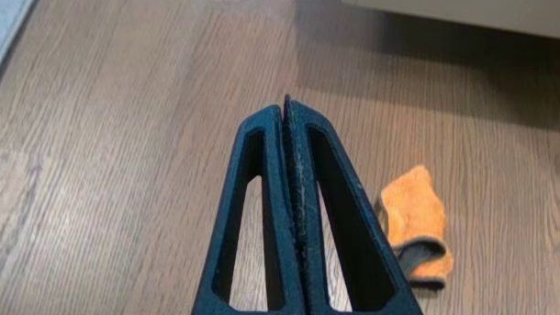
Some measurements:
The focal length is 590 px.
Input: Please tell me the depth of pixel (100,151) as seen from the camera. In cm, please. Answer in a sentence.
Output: Pixel (100,151) has a depth from the camera of 80.1 centimeters.
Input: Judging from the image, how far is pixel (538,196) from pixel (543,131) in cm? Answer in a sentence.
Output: Pixel (543,131) lies at a distance from pixel (538,196) of about 10.9 centimeters.
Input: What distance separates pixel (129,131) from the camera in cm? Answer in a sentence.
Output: Measured from the camera, pixel (129,131) is 82.1 centimeters away.
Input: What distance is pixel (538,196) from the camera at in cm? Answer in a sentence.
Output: As far as I can tell, pixel (538,196) is 83.2 centimeters from the camera.
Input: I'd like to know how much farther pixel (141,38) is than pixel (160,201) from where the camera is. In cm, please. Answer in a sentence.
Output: The offset in depth of pixel (141,38) relative to pixel (160,201) is 12.6 centimeters.
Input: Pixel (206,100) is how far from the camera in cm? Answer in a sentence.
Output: The distance between the camera and pixel (206,100) comes out to 85.9 centimeters.
